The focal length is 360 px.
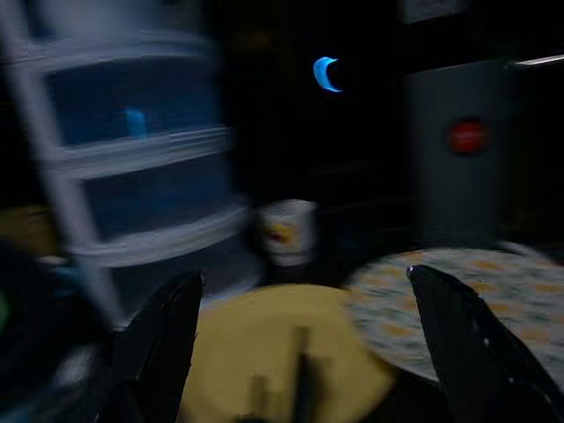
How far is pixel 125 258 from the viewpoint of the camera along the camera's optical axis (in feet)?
1.374

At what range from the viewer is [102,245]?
0.419 m

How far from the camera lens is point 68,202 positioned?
1.316 feet

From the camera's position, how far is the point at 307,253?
55.1 cm

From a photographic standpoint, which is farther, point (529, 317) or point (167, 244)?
point (167, 244)

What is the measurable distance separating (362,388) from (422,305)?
17.9cm

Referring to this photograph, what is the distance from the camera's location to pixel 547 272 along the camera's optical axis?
32.1 centimetres

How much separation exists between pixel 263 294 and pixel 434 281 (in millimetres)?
318

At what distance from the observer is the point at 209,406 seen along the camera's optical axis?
0.264 m

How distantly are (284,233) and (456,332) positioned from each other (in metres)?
0.458

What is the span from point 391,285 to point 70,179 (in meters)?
0.361

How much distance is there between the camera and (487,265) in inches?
13.73

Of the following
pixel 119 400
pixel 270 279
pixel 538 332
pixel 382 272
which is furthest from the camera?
pixel 270 279

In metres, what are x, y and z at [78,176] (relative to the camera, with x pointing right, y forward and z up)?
(-0.228, 0.389, 0.038)

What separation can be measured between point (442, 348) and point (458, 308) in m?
0.013

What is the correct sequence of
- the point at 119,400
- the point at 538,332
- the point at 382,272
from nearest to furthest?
the point at 119,400 → the point at 538,332 → the point at 382,272

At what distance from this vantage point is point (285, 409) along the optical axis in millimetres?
249

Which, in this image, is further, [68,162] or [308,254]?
[308,254]

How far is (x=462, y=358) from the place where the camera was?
0.080 meters

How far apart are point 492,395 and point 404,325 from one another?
0.236 m

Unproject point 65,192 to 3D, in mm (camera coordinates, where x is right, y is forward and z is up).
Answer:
(-247, 398, 21)

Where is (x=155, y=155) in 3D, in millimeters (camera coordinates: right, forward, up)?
(-148, 403, 63)
